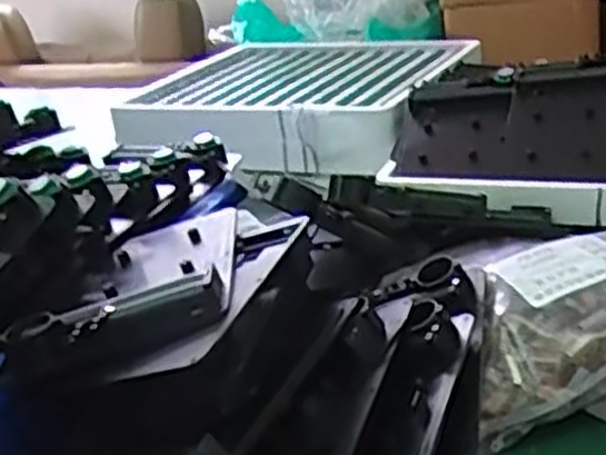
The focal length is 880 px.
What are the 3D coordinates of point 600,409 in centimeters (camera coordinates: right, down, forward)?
(15.5, 9.5, 45.1)

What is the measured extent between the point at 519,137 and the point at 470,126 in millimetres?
60

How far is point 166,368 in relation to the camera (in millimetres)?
365

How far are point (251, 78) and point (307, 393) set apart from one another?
0.69m

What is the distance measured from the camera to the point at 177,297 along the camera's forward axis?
1.284 ft

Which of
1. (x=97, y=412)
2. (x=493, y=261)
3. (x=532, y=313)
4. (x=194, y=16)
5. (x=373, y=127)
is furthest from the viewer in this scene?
(x=194, y=16)

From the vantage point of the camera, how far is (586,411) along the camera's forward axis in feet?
1.48

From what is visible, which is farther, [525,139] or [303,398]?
[525,139]

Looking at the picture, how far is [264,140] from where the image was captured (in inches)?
34.09

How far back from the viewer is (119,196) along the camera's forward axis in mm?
535

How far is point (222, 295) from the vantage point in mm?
400

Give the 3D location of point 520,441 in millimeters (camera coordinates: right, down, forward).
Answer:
(110, 108, 442)

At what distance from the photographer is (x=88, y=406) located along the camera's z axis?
40.0 centimetres

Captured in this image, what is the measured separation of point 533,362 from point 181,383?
0.18 metres

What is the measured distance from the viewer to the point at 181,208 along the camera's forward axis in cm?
59.7

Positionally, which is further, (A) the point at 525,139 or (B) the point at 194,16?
(B) the point at 194,16

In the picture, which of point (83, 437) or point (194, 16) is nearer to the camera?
point (83, 437)

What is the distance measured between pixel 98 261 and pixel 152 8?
236.7 cm

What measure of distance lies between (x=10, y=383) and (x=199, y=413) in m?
0.10

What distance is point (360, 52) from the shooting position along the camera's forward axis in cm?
108.9

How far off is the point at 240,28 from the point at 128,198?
176.0cm

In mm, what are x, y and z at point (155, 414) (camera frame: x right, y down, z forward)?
(-63, 80, 381)

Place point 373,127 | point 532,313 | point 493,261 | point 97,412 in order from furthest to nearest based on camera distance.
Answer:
point 373,127
point 493,261
point 532,313
point 97,412
